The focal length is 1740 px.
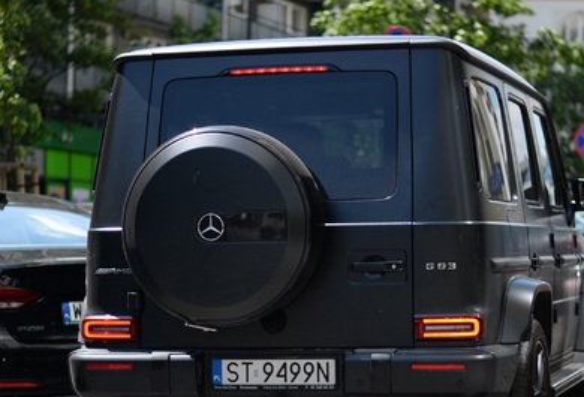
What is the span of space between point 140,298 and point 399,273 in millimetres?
1149

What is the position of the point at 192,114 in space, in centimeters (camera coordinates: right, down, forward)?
(-43, -37, 764)

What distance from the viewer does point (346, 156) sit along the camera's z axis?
7.39m

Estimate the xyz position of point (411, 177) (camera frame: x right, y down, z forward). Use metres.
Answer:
(0.50, -0.09, 7.28)

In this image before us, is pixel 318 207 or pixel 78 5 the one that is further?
pixel 78 5

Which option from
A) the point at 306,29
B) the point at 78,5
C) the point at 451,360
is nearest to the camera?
the point at 451,360

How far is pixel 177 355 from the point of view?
7445 millimetres

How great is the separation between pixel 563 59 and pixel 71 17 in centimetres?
937

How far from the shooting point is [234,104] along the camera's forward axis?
757cm

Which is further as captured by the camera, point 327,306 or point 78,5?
point 78,5

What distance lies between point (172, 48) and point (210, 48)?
20 cm

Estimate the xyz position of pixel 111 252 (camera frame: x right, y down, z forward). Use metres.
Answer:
(-0.79, 0.24, 7.63)

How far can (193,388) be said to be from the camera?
742cm

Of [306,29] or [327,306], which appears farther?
[306,29]

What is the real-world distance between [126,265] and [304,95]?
1069 millimetres

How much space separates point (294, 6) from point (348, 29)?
26.3 metres

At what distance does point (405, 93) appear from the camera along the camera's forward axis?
7.39 m

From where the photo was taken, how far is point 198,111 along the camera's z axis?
7.63m

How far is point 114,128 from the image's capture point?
773cm

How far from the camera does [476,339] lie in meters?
7.23

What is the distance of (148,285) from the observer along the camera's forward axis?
24.1ft

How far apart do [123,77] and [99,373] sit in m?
1.32

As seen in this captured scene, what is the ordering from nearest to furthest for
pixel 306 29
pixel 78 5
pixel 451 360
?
pixel 451 360 < pixel 78 5 < pixel 306 29
